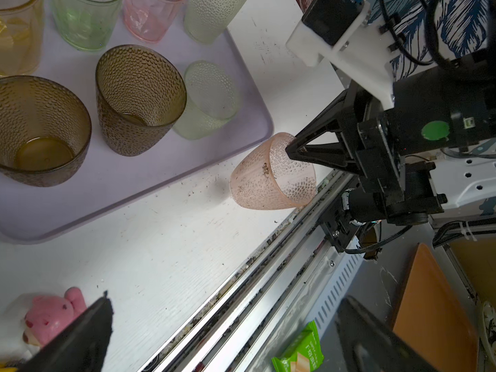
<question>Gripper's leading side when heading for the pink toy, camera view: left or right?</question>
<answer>left</answer>
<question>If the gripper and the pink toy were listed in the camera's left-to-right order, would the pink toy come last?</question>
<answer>no</answer>
